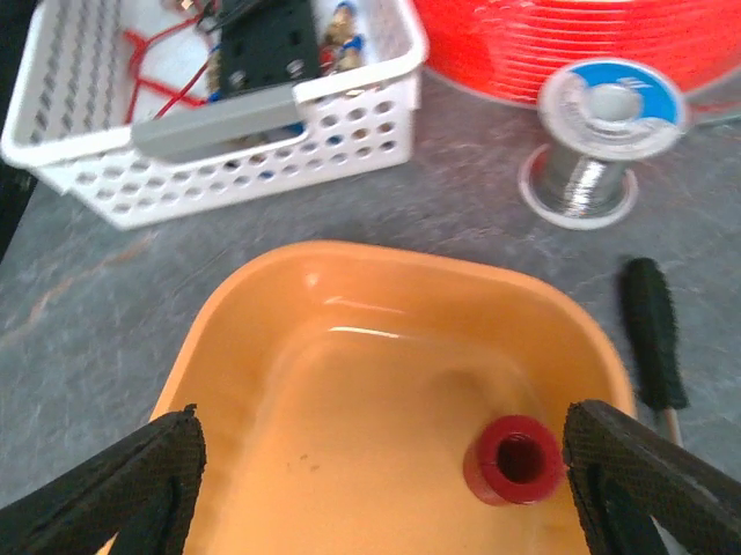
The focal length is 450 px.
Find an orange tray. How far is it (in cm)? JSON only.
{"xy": [343, 367], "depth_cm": 22.7}
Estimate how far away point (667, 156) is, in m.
0.264
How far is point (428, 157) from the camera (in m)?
0.283
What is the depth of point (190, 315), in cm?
25.2
